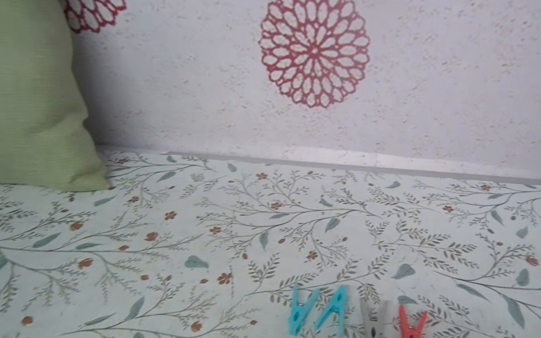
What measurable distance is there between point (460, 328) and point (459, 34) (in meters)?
0.384

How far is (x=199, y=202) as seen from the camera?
0.526m

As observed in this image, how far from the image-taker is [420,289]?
35.3cm

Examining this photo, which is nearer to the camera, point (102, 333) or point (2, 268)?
point (102, 333)

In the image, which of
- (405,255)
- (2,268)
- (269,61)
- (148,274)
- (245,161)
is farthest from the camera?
(245,161)

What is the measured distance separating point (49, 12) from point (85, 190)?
0.733ft

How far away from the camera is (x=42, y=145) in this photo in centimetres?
53.4

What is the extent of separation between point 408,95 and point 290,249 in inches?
12.14

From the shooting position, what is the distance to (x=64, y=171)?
1.806 ft

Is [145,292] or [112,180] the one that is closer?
[145,292]

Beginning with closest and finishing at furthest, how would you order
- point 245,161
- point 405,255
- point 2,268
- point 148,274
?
point 405,255 < point 148,274 < point 2,268 < point 245,161

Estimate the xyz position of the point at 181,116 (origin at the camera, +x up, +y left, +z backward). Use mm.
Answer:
(83, 148, -642)

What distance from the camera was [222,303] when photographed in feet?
1.244

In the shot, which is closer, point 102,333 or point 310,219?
point 102,333

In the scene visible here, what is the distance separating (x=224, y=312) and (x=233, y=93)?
349 mm

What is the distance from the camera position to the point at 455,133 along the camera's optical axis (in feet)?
1.759

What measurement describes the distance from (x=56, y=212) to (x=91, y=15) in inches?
10.90

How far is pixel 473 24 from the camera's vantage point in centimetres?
44.6

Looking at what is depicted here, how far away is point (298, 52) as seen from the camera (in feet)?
1.756

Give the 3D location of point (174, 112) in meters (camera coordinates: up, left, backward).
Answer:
(0.090, 0.160, -0.641)

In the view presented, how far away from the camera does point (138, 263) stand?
44.3cm

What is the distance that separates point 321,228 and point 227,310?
0.161 meters

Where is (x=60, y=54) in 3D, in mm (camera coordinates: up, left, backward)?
(139, 271, -527)
